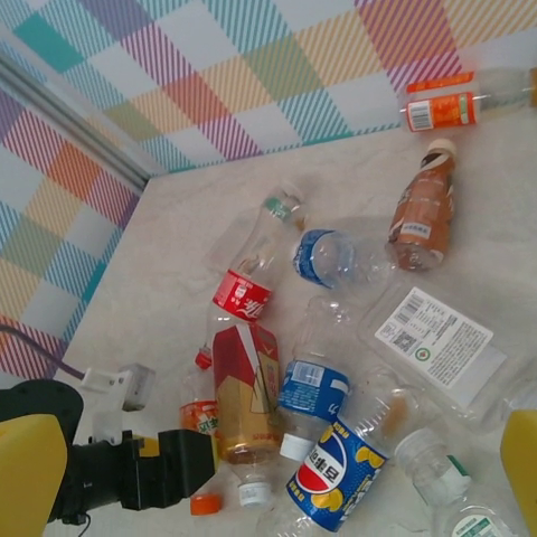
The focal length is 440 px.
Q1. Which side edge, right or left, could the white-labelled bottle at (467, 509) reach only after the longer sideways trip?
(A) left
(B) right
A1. (A)

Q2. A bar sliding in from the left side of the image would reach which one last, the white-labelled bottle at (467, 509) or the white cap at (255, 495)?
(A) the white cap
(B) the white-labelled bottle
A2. (B)

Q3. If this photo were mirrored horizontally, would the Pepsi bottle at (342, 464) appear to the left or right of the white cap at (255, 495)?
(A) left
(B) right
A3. (A)

